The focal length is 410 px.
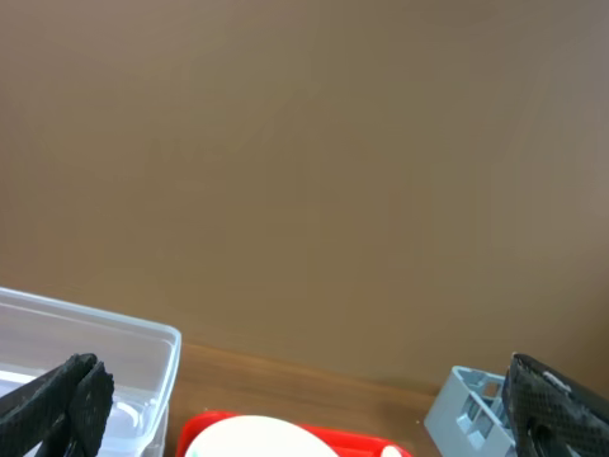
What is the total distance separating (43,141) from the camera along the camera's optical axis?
0.543 meters

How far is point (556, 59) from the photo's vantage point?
60.0 cm

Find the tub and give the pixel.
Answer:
(29, 370)

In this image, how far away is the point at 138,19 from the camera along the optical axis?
51.4 cm

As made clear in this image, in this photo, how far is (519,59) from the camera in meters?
0.593

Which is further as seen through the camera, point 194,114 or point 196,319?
point 196,319

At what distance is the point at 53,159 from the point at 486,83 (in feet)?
2.020

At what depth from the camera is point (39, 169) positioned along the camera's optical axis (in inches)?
21.79

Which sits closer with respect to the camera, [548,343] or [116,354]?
[116,354]

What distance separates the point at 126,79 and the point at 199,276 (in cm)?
28.9

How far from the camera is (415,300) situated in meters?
0.679

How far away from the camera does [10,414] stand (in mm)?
66

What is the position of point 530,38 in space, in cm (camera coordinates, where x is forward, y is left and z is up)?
(58.8, -32.7, 27.4)

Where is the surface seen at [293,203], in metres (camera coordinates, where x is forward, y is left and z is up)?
(0.613, 0.016, 0.037)

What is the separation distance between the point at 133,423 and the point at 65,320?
0.135 meters

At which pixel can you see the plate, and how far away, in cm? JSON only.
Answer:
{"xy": [258, 437], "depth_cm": 47.4}

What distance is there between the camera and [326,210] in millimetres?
621

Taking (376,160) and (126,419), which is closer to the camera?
(126,419)

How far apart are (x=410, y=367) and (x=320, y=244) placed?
0.280m
